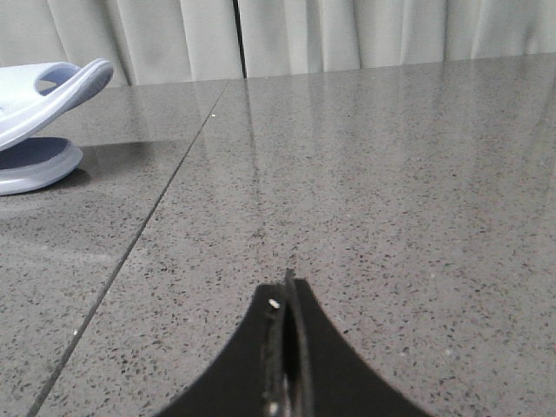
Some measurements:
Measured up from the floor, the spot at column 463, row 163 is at 0.0 cm.
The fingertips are 7.5 cm off the floor.
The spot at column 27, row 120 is 6.7 cm above the floor.
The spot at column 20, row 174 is 1.8 cm above the floor.
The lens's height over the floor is 15.9 cm.
